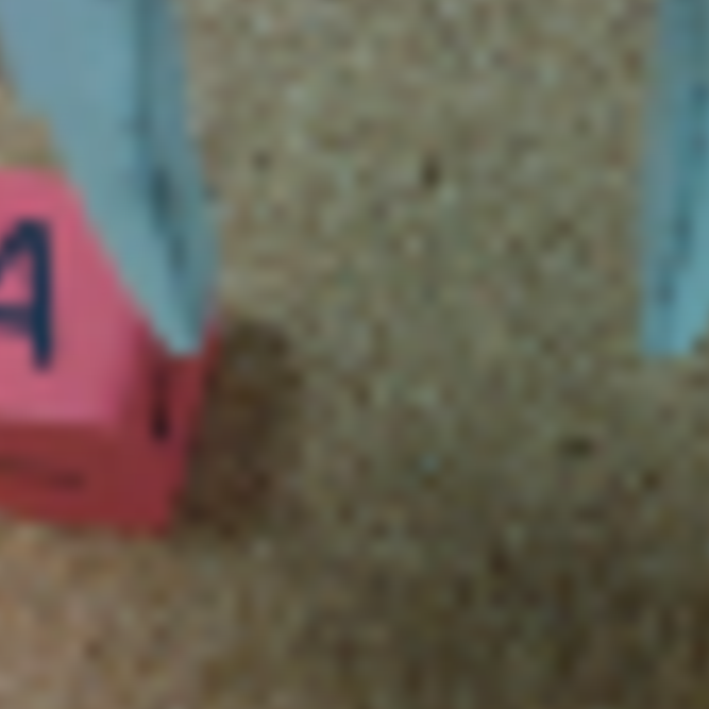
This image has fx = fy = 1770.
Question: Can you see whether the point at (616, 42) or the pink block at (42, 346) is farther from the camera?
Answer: The point at (616, 42), it's more distant.

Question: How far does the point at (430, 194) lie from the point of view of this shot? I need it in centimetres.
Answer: The point at (430, 194) sits about 27 centimetres away.

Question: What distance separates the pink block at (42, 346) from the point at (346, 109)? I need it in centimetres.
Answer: Best guess: 7 centimetres.

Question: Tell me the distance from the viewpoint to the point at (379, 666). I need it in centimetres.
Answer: I'd estimate 23 centimetres.

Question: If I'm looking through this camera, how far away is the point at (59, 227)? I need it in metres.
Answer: Depth: 0.23 metres.

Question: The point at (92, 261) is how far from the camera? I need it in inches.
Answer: It's roughly 9 inches from the lens.

